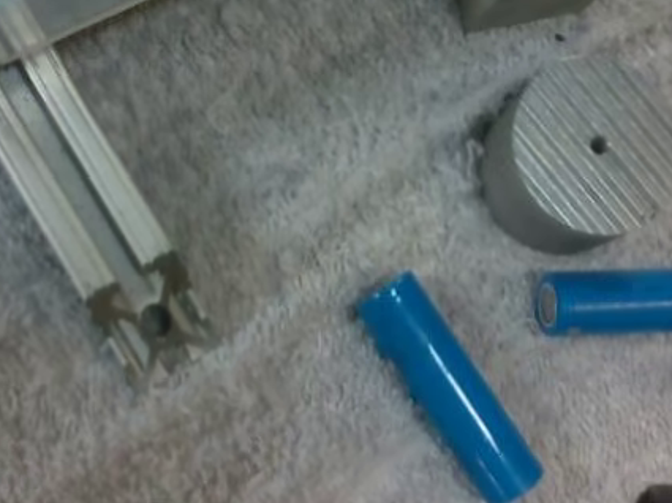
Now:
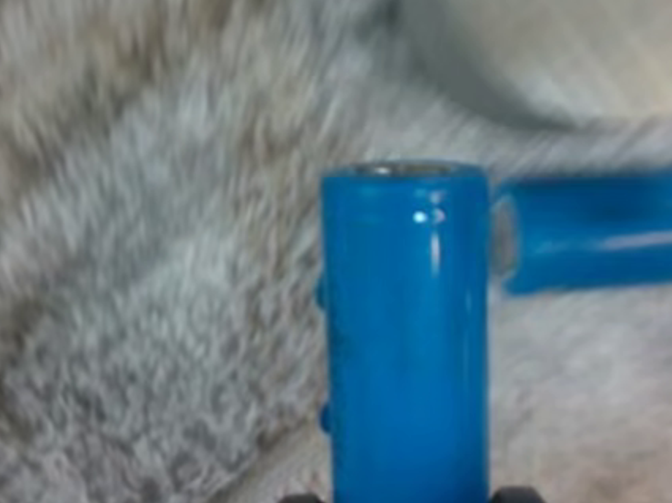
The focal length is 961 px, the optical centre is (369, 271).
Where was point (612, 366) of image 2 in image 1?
[611, 387]
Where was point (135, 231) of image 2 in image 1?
[351, 303]
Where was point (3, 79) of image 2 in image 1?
[291, 225]
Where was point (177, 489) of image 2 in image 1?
[370, 449]
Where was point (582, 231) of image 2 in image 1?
[589, 299]
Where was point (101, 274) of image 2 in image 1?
[334, 325]
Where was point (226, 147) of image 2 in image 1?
[398, 260]
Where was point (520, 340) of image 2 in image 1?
[558, 370]
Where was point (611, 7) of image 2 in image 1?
[595, 183]
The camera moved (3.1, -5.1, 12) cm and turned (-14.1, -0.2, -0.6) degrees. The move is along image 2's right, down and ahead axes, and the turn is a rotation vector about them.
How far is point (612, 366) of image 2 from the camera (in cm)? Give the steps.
In image 1: (611, 387)
Lens distortion: small
Without the rotation = (611, 387) rotated by (14.1, 0.2, 0.6) degrees = (615, 152)
Shift in y = 152 − 366 = -214 px
Pixels from centre = 152 − 271 = -119 px
Depth = (focal length × move down − pixels from centre × move ahead) / shift = (961 × (-5.1) − (-119) × 12) / (-214) = (-4901.1 − (-1428)) / (-214) = -3473.1 / (-214) = 16.2 cm
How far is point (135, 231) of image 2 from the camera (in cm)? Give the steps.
In image 1: (351, 303)
Lens distortion: small
Without the rotation = (351, 303) rotated by (14.1, 0.2, 0.6) degrees = (355, 63)
Shift in x = 355 − 135 = 220 px
Pixels from centre = 355 − 369 = -14 px
Depth = (focal length × move right − pixels from centre × move ahead) / shift = (961 × 3.1 − (-14) × 12) / 220 = (2979.1 − (-168)) / 220 = 3147.1 / 220 = 14.3 cm
